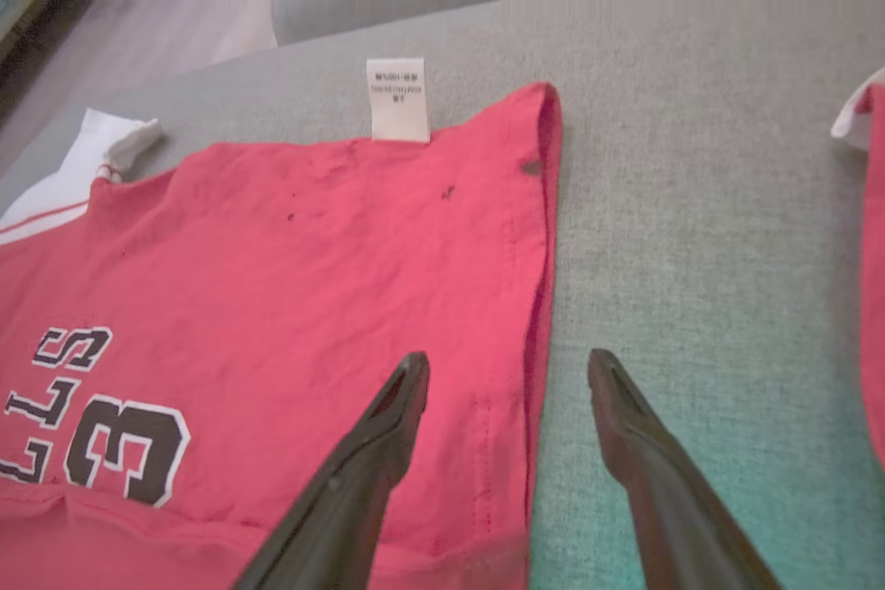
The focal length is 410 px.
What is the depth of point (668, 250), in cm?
14.2
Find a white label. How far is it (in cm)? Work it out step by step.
Location: (397, 99)
Opposite edges: (369, 103), (426, 98)
Apparent size = √((426 - 369)² + (103 - 98)²) = 57 px
Actual size ≈ 2.7 cm
Distance from the camera = focal length × actual size / apparent size = 410 × 2.7 / 57 = 19.4 cm
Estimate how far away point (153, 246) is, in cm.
21.5
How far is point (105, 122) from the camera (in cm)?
32.5
